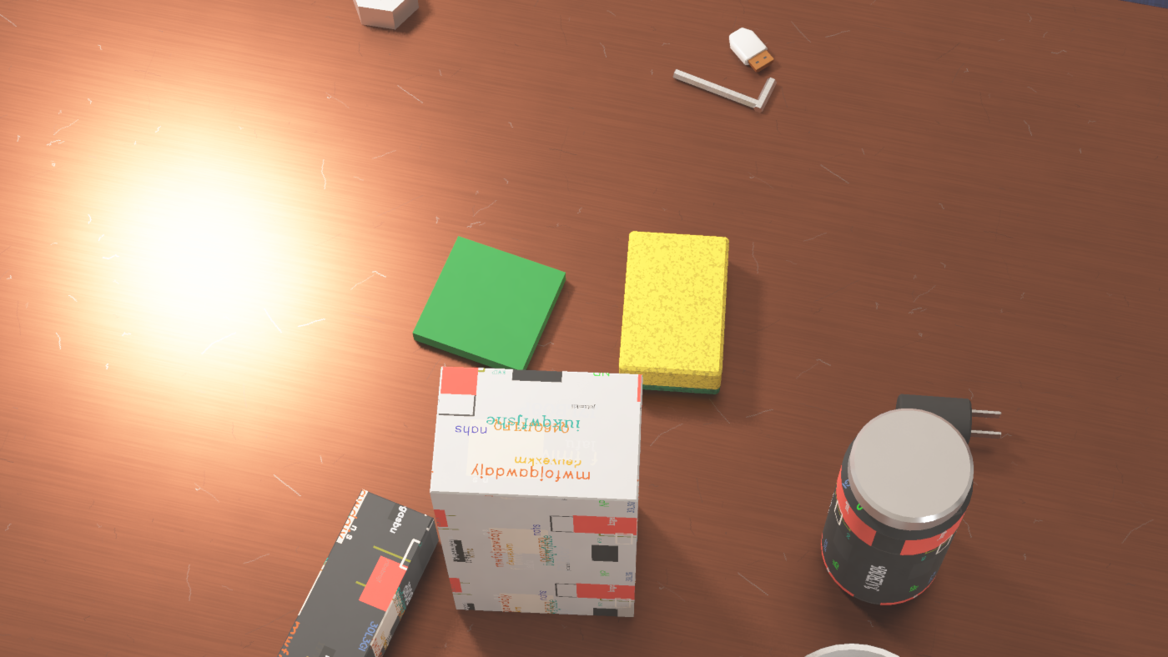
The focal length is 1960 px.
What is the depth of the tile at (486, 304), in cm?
116.3
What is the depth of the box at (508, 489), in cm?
93.2
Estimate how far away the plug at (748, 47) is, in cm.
127.8
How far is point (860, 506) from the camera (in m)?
0.992
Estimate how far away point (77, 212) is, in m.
1.204
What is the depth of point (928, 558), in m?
1.021
